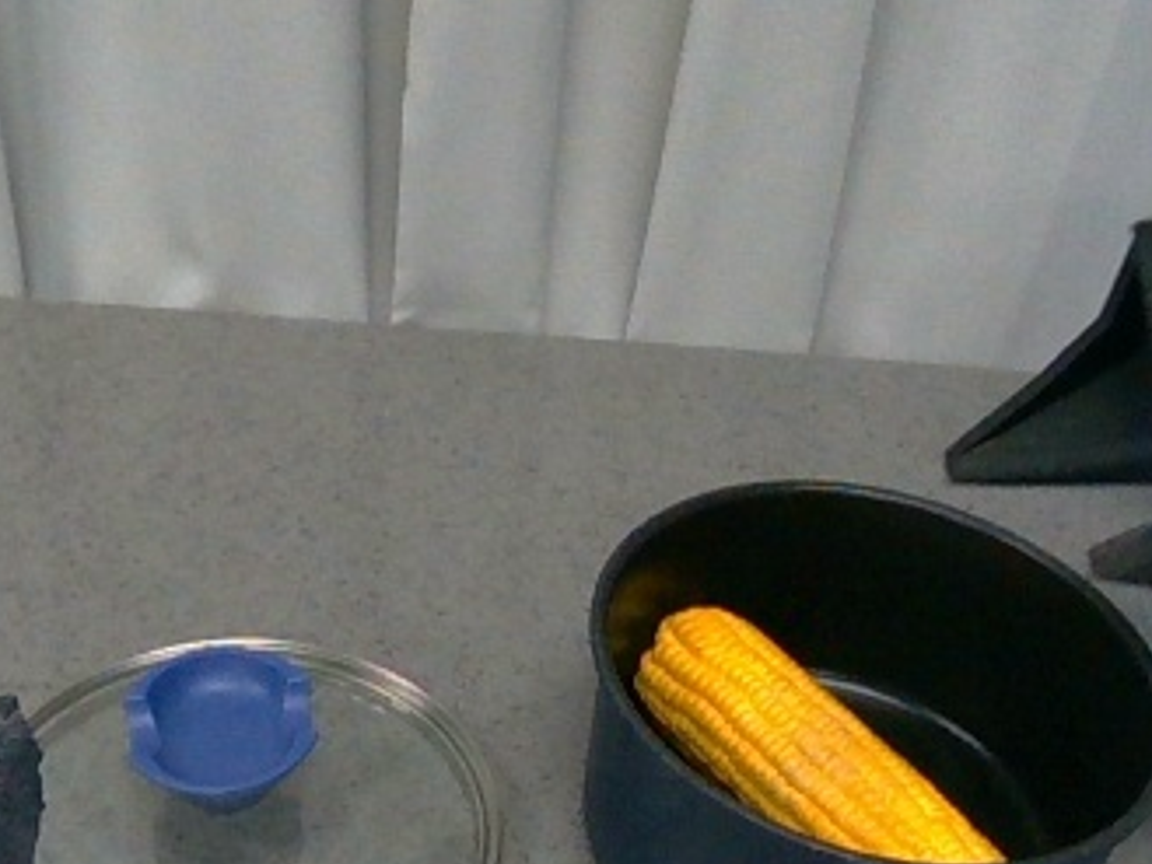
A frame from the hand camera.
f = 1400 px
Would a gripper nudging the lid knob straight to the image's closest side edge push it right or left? Left.
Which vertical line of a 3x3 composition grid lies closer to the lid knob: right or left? Left.
